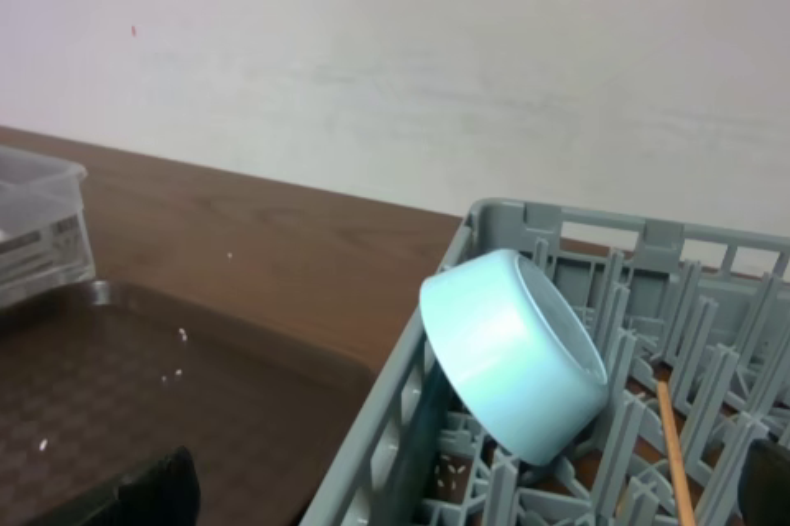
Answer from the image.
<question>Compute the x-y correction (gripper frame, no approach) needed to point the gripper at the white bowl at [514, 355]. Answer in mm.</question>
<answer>You'd move 19 millimeters right and 53 millimeters down.</answer>
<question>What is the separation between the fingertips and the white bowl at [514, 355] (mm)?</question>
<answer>Around 146 millimeters, I'd say.</answer>
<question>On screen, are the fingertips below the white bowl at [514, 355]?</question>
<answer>Yes.</answer>
